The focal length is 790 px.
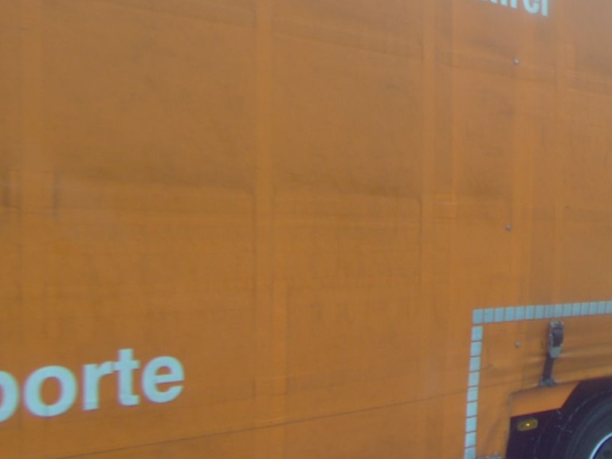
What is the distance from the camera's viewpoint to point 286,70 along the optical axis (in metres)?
2.48

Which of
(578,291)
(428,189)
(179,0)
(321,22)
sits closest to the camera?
(179,0)

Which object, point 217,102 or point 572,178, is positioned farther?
point 572,178

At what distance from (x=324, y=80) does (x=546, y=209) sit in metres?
1.04

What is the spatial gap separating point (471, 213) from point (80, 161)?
1.30m

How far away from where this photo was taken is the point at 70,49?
2.22 meters

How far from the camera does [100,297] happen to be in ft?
7.28

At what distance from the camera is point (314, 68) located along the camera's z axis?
99.5 inches

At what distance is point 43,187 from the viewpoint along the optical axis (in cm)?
219

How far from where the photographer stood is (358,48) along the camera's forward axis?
2.59m

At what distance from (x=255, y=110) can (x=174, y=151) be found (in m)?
0.27

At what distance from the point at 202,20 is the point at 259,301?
0.79 metres

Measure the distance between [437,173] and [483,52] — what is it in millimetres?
464

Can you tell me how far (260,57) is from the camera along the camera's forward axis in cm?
243

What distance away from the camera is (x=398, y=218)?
264 cm

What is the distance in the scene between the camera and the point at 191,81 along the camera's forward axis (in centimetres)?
236

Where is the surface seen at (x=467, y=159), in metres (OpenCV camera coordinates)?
(0.58, -0.24, 2.81)

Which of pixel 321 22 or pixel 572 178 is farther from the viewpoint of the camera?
pixel 572 178

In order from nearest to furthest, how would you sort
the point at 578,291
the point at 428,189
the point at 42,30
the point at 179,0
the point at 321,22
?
1. the point at 42,30
2. the point at 179,0
3. the point at 321,22
4. the point at 428,189
5. the point at 578,291

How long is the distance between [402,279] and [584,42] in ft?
4.05

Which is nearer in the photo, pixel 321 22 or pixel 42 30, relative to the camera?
pixel 42 30

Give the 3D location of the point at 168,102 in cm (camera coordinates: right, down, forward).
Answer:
(-37, -34, 233)

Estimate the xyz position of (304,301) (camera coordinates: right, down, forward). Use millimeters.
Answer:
(4, 212, 2486)
